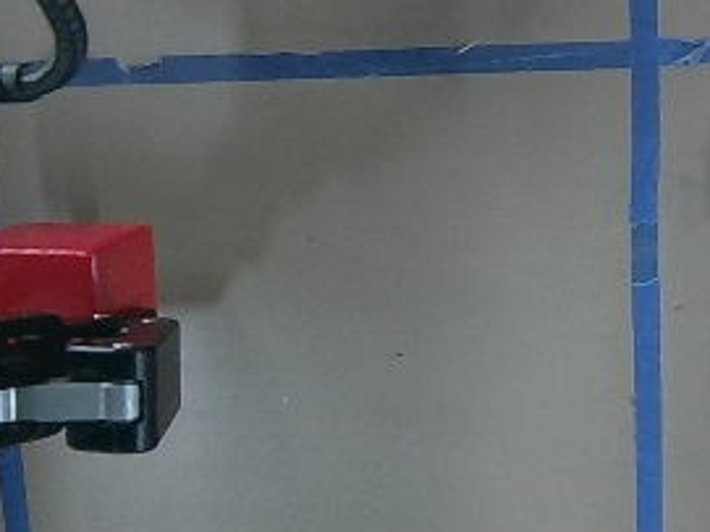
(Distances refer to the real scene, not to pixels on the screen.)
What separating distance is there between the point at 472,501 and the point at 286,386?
8.4cm

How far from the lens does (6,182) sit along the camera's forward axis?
47.1 cm

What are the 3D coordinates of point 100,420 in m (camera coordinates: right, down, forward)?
(-0.063, 0.039, 0.320)

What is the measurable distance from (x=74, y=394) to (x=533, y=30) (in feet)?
0.688

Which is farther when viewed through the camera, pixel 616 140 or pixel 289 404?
pixel 289 404

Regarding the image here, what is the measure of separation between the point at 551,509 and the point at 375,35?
191 mm

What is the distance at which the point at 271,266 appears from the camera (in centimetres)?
46.2

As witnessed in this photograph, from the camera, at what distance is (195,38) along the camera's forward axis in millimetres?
448

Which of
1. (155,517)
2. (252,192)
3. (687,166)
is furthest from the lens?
(155,517)

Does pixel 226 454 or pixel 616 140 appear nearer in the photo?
pixel 616 140

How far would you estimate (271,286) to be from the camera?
0.463 meters

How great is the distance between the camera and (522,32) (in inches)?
16.85

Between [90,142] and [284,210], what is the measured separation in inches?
2.95

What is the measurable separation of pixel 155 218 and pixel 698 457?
0.728ft

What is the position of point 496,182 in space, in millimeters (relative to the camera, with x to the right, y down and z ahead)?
(51, -31, 441)

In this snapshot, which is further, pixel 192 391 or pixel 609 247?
pixel 192 391

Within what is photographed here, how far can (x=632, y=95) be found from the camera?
42.6 cm

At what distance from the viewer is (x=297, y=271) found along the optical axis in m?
0.461

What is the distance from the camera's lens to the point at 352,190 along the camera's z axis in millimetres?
450

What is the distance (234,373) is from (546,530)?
13.3 cm

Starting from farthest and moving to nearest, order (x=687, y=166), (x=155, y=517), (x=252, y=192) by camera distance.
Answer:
(x=155, y=517)
(x=252, y=192)
(x=687, y=166)

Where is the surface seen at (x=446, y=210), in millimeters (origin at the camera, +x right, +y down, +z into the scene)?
(34, -20, 447)

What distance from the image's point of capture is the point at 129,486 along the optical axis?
0.490m
